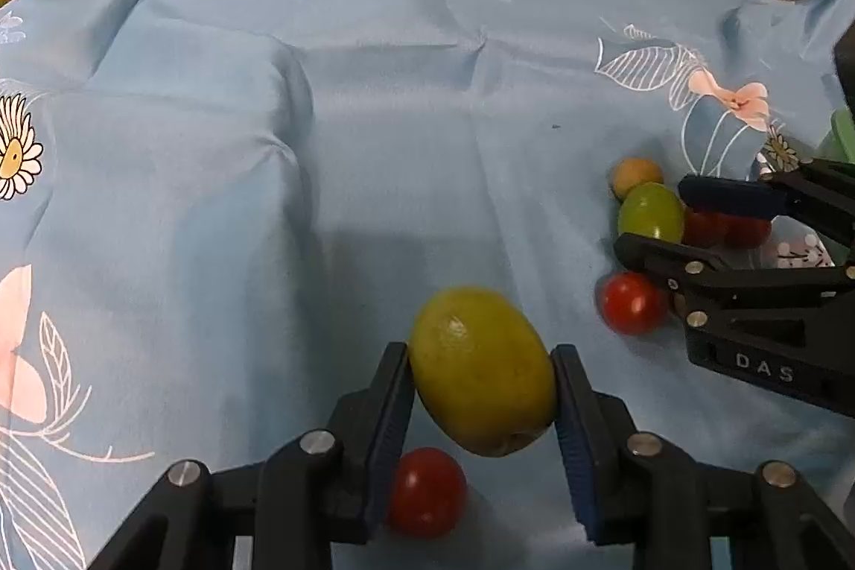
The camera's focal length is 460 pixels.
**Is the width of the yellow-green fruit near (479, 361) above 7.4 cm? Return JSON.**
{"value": false}

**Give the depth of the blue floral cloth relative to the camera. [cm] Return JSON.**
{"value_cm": 22}

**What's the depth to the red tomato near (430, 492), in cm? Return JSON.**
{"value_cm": 12}

